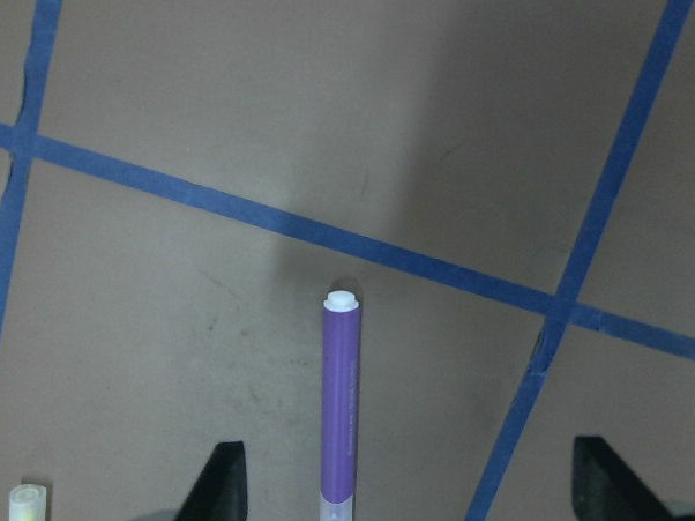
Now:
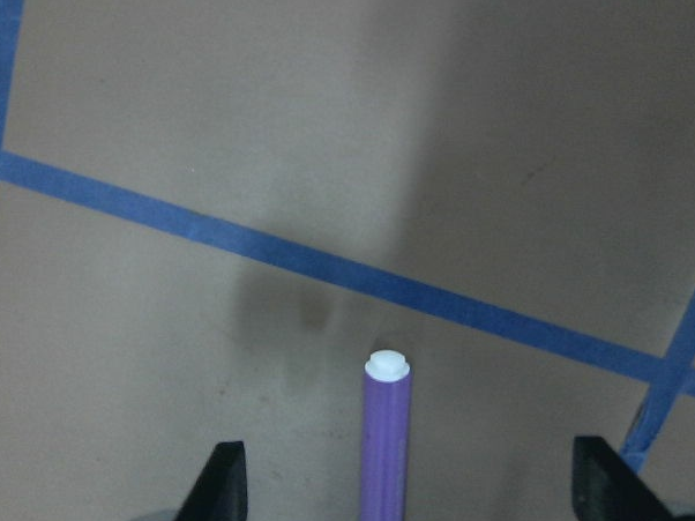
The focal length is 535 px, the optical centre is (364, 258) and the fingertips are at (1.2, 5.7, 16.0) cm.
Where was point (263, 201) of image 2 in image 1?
[244, 173]
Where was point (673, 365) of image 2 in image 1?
[562, 301]
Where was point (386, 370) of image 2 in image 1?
[339, 304]
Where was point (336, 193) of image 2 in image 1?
[300, 167]
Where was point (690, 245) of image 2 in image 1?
[570, 205]
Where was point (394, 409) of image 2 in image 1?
[346, 337]
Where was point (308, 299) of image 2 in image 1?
[279, 251]
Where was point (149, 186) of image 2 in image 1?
[153, 162]
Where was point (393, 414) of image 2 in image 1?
[345, 341]
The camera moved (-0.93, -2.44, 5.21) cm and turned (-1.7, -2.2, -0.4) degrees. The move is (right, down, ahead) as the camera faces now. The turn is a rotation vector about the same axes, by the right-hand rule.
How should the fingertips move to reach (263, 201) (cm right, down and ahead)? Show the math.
Same point in image 1: (244, 173)
Lens distortion: small
Corrected for the turn = (244, 173) rotated by (1.7, 2.2, 0.4) degrees = (265, 157)
Disparity in y = 157 − 201 = -44 px
Pixels from centre = 157 − 258 = -101 px
Depth = (focal length × move down − pixels from centre × move ahead) / disparity = (535 × (-2.44) − (-101) × 5.21) / (-44) = (-1305.4 − (-526.21)) / (-44) = -779.19 / (-44) = 17.7 cm
Right of the camera = (x − centre x) × depth / focal length = (263 − 364) × 17.7 / 535 = -3.3 cm
Down from the camera = (y − centre y) × depth / focal length = (201 − 258) × 17.7 / 535 = -1.9 cm
Offset = (right, down, depth) − fingertips = (-3.3, -1.9, 17.7) − (1.2, 5.7, 16.0) = (-4.5, -7.6, 1.7) cm
Between the fingers? no
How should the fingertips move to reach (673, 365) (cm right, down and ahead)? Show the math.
Same point in image 1: (562, 301)
Lens distortion: small
Corrected for the turn = (562, 301) rotated by (1.7, 2.2, 0.4) degrees = (585, 287)
Disparity in x = 585 − 673 = -88 px
Pixels from centre = 585 − 364 = 221 px
Depth = (focal length × move right − pixels from centre × move ahead) / disparity = (535 × (-0.93) − 221 × 5.21) / (-88) = (-497.55 − 1151.41) / (-88) = -1648.96 / (-88) = 18.7 cm
Right of the camera = (x − centre x) × depth / focal length = (673 − 364) × 18.7 / 535 = 10.8 cm
Down from the camera = (y − centre y) × depth / focal length = (365 − 258) × 18.7 / 535 = 3.7 cm
Offset = (right, down, depth) − fingertips = (10.8, 3.7, 18.7) − (1.2, 5.7, 16.0) = (9.6, -2.0, 2.7) cm
Between the fingers? no
